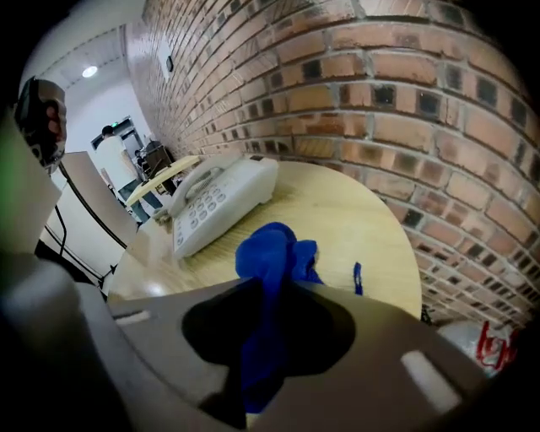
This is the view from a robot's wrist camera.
<question>What's the distance to the round table at (362, 222) from the camera position? Use centimeters. Answer in JSON.</question>
<answer>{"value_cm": 15.5}</answer>
<question>Need to know the nearer one: the spot at pixel (229, 103) or the spot at pixel (267, 276). Answer in JSON.</question>
<answer>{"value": "spot at pixel (267, 276)"}</answer>
<question>Does the camera see the spot at pixel (301, 116) from a shorter distance than the spot at pixel (172, 155)? Answer in JSON.</question>
<answer>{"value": true}</answer>
<question>Please report the distance between the lens and the spot at pixel (317, 115). Use centimeters. Answer in JSON.</question>
<answer>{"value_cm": 23.5}</answer>
<question>What is the distance between the camera and the spot at pixel (312, 169)? Use centimeters. Answer in JSON.</question>
<answer>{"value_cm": 30.3}</answer>
<question>Camera distance of the spot at pixel (160, 167)? Use centimeters. Answer in JSON.</question>
<answer>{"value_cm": 82.0}</answer>
